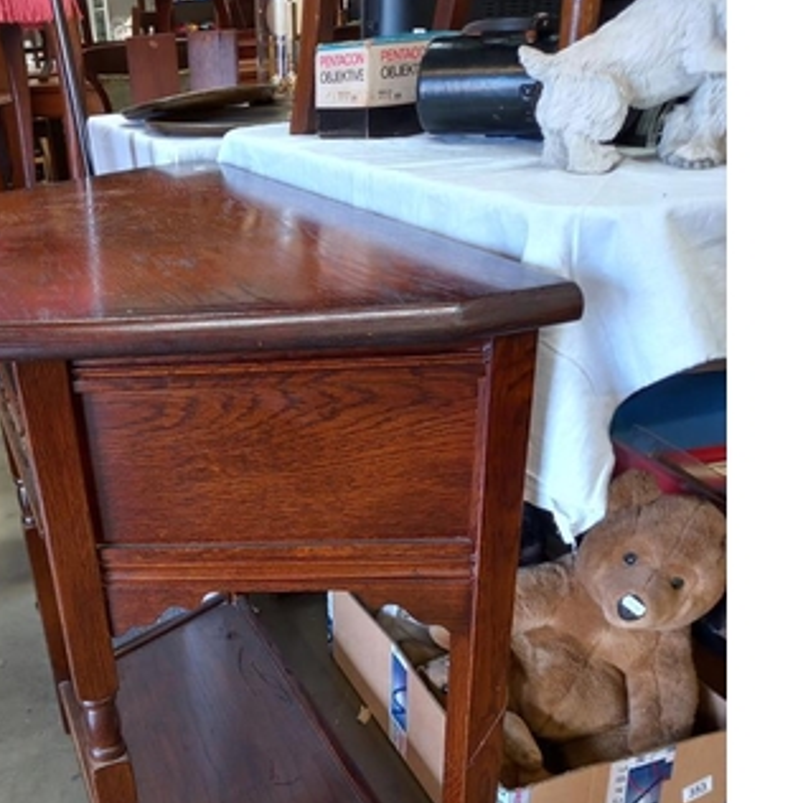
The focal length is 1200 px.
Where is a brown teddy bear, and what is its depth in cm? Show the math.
Position in the image: (613, 631)
Edge pixels: (527, 783), (682, 494)
Apparent size = √((682 − 527)² + (783 − 494)²) = 328 px
Actual size ≈ 39.6 cm
Distance from the camera = focal length × actual size / apparent size = 1200 × 39.6 / 328 = 144.9 cm
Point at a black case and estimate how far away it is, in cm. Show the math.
Position in the image: (484, 80)
Edge pixels: (423, 128), (550, 26)
Apparent size = √((550 − 423)² + (128 − 26)²) = 163 px
Actual size ≈ 16.7 cm
Distance from the camera = focal length × actual size / apparent size = 1200 × 16.7 / 163 = 122.9 cm
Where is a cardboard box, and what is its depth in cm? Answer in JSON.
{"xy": [557, 801], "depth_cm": 137.7}
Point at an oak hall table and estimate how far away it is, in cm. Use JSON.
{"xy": [224, 494], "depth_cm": 99.1}
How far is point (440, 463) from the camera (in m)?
0.975
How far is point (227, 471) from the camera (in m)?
0.982
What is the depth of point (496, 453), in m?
0.960
